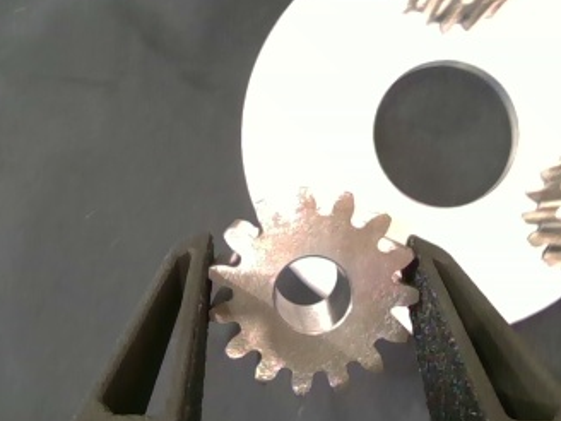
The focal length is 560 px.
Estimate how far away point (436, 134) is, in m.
0.197
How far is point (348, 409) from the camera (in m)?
0.207
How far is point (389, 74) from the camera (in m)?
0.193
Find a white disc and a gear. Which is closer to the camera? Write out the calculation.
White disc: pixel (553, 52), depth ≈ 18.9 cm
Gear: pixel (313, 336), depth ≈ 11.1 cm
Comparison: 11.1 < 18.9
Closer to the camera: gear
